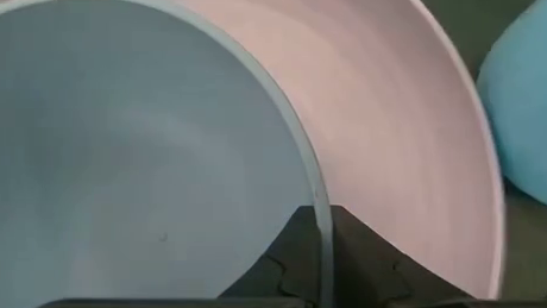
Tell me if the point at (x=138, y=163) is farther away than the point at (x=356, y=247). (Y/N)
Y
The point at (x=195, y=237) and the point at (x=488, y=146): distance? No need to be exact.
4in
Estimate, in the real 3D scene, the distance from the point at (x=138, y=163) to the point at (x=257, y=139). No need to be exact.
2in
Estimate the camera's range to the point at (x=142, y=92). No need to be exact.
5in
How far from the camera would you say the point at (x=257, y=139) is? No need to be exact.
5in
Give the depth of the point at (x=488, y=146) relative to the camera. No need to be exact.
5in
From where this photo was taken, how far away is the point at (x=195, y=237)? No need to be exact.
5in
